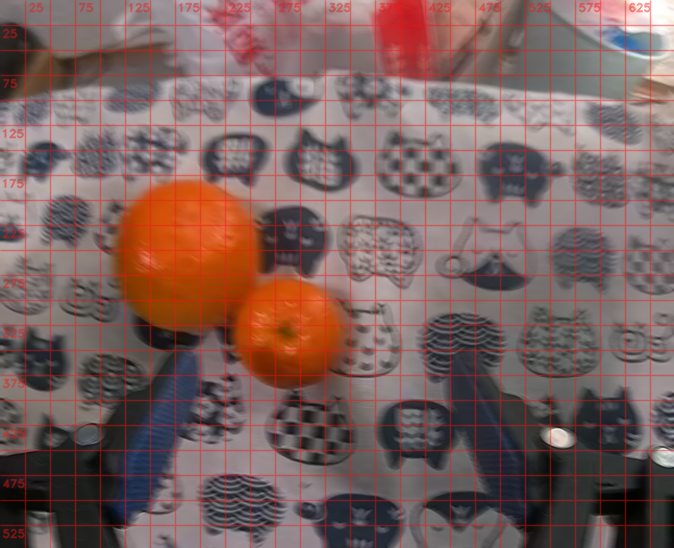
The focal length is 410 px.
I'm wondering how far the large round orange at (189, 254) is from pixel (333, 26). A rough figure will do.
roughly 0.43 metres

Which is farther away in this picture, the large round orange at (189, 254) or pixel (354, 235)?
That would be pixel (354, 235).

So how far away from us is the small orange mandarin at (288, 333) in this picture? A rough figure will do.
The depth is 0.15 metres.

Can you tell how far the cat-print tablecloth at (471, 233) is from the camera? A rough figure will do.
0.20 metres or so.

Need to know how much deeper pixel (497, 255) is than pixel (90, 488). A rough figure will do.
Estimated 0.14 metres.

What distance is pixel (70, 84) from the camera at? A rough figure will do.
Estimated at 0.77 metres.

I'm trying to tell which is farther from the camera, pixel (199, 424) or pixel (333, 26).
It would be pixel (333, 26).

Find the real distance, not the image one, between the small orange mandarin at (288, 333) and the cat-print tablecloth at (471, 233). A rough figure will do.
Roughly 0.11 metres in a straight line.

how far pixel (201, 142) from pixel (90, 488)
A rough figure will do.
Approximately 0.20 metres.

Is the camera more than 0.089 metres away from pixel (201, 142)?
yes

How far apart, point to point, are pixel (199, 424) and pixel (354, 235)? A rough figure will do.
Close to 0.12 metres.

